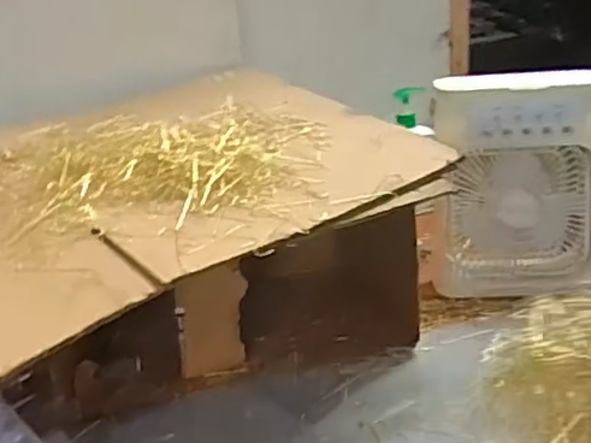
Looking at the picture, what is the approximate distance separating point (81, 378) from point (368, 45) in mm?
664

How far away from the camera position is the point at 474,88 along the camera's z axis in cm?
79.1

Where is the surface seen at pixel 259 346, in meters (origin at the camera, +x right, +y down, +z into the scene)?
(-0.039, 0.134, 0.774)

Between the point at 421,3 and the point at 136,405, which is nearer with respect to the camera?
the point at 136,405

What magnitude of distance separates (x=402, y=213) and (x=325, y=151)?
0.10m

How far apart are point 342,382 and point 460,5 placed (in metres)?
0.71

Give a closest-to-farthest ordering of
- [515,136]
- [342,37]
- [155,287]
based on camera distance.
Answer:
[155,287]
[515,136]
[342,37]

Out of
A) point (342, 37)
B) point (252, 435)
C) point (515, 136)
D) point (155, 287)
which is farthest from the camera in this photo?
point (342, 37)

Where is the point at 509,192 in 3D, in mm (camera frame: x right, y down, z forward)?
(261, -36, 872)

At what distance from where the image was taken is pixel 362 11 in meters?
1.09

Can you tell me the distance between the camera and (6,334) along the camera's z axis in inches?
17.71

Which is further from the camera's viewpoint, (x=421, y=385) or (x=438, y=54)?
(x=438, y=54)

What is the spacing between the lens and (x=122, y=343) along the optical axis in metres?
0.84

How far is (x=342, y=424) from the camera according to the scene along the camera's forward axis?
65.0 centimetres

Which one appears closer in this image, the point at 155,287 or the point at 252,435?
the point at 155,287

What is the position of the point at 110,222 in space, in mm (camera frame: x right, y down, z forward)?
(-140, 0, 545)

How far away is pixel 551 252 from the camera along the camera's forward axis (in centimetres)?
88.0

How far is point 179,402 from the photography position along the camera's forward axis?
0.70 m

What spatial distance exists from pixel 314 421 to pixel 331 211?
206mm

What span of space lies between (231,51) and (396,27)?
317 mm

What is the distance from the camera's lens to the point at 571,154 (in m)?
0.84

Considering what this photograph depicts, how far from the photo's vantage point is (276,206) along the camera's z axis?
1.932 feet

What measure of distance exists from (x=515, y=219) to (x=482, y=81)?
0.609ft
